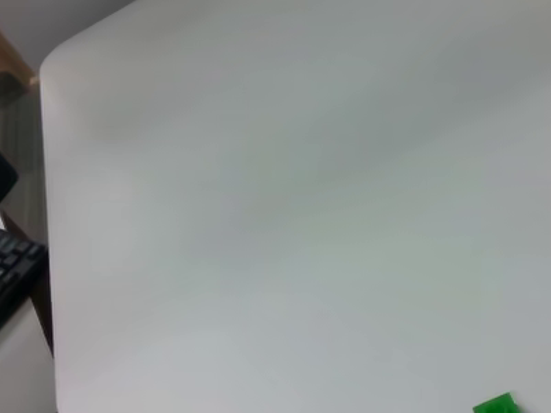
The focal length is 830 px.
Operator: How far into the scene is the spot at column 69, row 255, counting from the camera?
Robot: 51.1 centimetres, roughly.
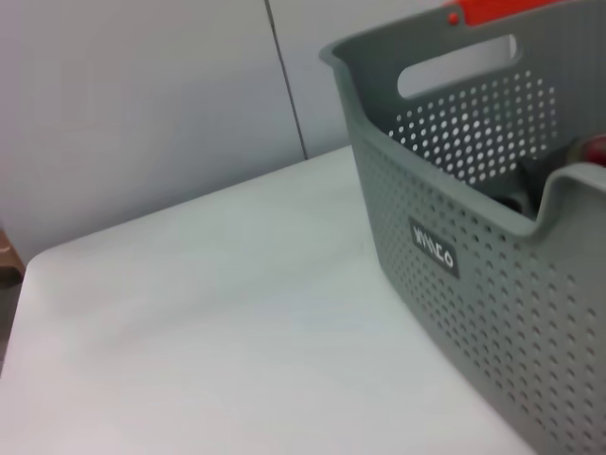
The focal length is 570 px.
Operator: How far into the scene is the spot at column 427, row 207, counting from the camera?
Robot: 31.7 centimetres, roughly.
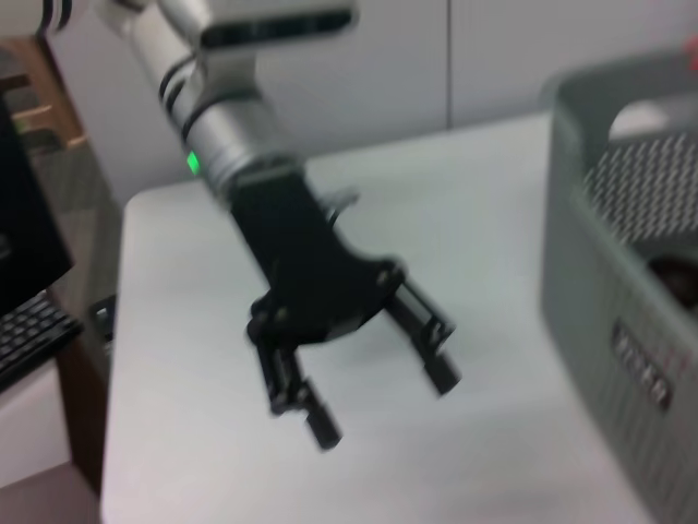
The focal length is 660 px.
Operator: How far into the scene is the spot at column 546, row 325, counting from the camera?
Robot: 49.1 centimetres, roughly.
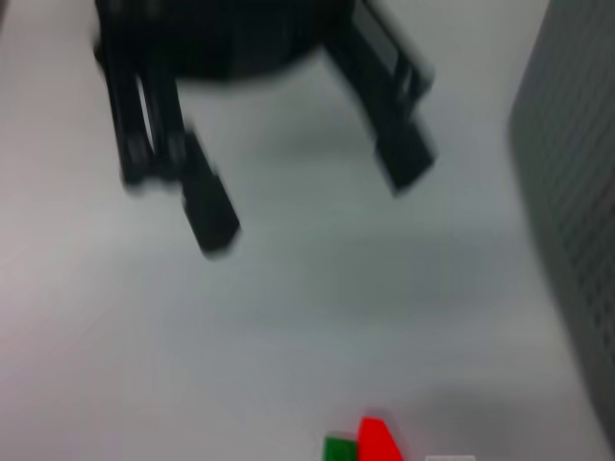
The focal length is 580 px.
Operator: How far into the scene is the spot at column 310, row 390, counting from the camera?
Robot: 28.9 centimetres, roughly.
